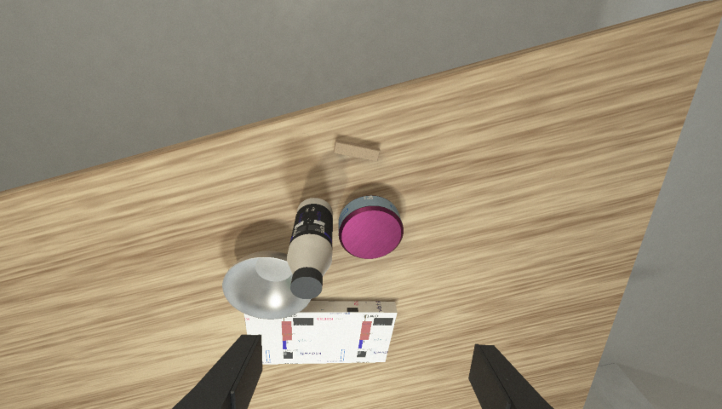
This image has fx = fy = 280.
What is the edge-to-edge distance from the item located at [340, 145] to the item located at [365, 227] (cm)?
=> 5.0
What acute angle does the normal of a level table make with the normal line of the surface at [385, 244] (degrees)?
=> 0
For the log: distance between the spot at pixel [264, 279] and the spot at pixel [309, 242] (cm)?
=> 18.1
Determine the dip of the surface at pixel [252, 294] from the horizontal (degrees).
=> 51
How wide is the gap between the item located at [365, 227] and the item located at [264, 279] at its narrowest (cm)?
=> 5.8
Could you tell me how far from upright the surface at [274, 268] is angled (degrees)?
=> 90
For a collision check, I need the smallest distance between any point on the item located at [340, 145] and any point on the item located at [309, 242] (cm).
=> 6.9
